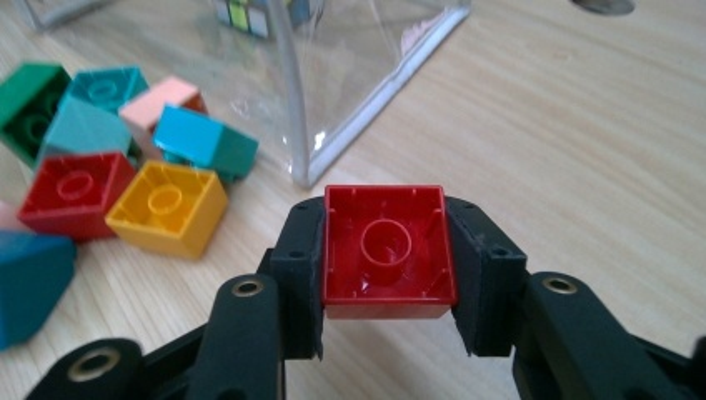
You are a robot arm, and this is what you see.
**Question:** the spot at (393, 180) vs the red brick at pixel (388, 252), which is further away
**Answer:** The spot at (393, 180).

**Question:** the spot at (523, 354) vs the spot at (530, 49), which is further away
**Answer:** The spot at (530, 49).

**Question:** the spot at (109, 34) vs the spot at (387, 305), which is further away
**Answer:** The spot at (109, 34).

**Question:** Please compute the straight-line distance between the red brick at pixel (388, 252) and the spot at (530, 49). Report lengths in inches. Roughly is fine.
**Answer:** About 9 inches.

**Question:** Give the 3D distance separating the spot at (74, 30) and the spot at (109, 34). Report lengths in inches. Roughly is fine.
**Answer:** About 1 inch.

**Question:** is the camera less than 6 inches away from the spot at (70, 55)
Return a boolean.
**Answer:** False

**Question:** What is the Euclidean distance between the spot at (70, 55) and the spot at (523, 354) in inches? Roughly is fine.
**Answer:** About 12 inches.

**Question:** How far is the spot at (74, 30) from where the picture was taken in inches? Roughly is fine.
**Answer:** About 10 inches.

